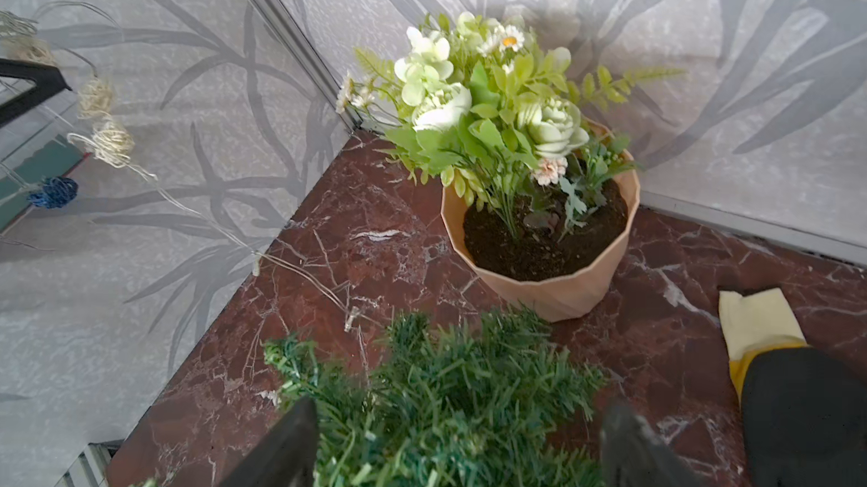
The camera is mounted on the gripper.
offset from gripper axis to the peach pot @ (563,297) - 10.3 cm right; 15.7 cm down
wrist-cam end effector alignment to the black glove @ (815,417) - 32.6 cm right; 23.0 cm down
